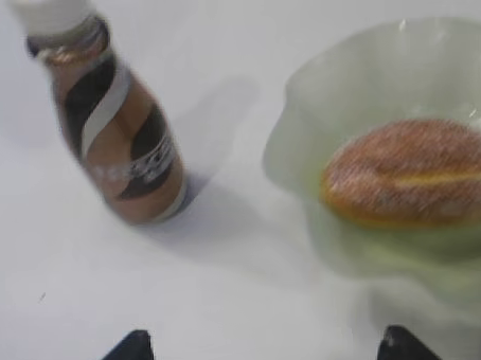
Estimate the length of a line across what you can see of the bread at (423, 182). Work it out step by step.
Physical size ≈ 5.9 cm
Endpoints: (423, 120), (423, 226)
Apparent size = 226 - 120 = 106 px
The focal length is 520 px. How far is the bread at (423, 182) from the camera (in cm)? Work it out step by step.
Depth = focal length × physical size / apparent size = 520 × 5.9 / 106 = 28.9 cm
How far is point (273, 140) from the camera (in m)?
0.31
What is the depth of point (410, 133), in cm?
28.6
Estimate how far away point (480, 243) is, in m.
0.32
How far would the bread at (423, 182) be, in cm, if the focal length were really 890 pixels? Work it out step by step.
Depth = focal length × physical size / apparent size = 890 × 5.9 / 106 = 49.5 cm
